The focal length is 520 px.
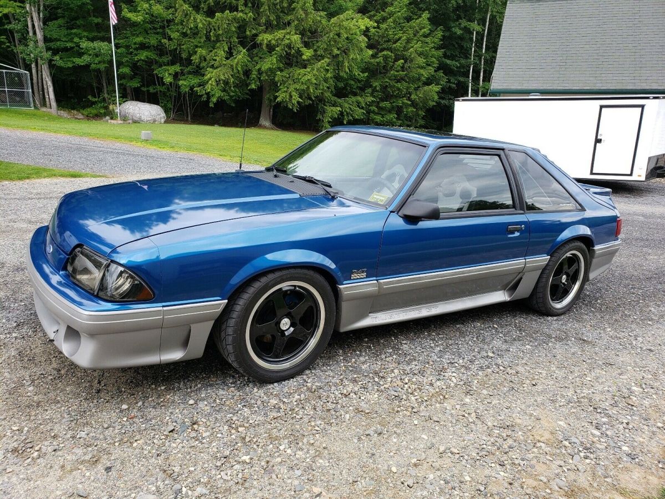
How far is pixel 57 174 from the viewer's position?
9.90 m

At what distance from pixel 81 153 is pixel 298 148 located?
10.8 m

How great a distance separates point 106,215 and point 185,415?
3.94 ft

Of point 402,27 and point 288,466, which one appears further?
point 402,27

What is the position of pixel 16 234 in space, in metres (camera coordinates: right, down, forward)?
(-3.57, -0.17, 5.86)

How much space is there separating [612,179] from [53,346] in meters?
13.8

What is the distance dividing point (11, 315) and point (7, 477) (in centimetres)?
185

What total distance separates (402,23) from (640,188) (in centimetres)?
2497

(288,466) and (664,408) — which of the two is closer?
(288,466)

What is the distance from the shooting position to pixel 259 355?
9.82 ft

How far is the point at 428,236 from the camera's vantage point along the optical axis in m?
3.47

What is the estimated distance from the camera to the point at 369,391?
3098 millimetres

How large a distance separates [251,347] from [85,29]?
119ft

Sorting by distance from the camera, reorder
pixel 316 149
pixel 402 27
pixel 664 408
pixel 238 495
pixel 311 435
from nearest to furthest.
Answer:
1. pixel 238 495
2. pixel 311 435
3. pixel 664 408
4. pixel 316 149
5. pixel 402 27

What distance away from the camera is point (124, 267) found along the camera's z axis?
2512mm

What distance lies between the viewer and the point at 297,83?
96.7 ft

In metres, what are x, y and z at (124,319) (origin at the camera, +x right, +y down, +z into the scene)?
(-1.00, 0.34, 2.50)

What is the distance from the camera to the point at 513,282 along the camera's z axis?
4215 millimetres

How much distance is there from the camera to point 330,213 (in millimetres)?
3209

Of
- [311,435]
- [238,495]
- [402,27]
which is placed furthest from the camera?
[402,27]

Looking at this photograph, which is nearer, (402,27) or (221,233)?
(221,233)

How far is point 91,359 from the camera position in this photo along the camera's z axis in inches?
99.8

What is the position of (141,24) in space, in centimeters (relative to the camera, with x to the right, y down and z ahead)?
(-1191, -1405, 3231)
